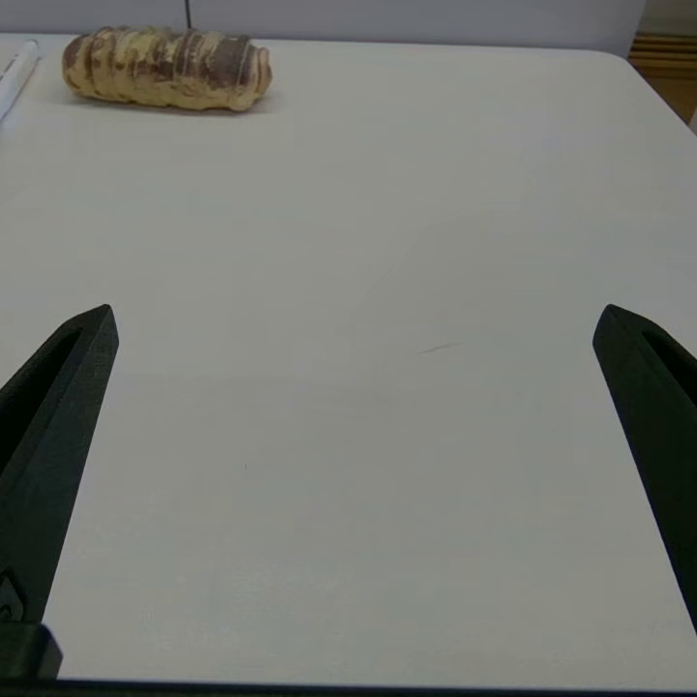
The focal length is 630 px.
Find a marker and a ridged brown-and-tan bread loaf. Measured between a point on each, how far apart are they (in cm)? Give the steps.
Marker: at (4, 90), depth ~ 47.0 cm
Ridged brown-and-tan bread loaf: at (150, 66), depth ~ 44.7 cm
Gap in the image plane ~ 11.6 cm
Depth gap = 47.0 - 44.7 = 2.3 cm
Straight-line distance = sqrt(gap in the image plane**2 + depth gap**2) = sqrt(11.6**2 + 2.3**2) = 11.8 cm
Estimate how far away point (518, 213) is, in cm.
37.2
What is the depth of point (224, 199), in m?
0.38
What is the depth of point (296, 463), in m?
0.24
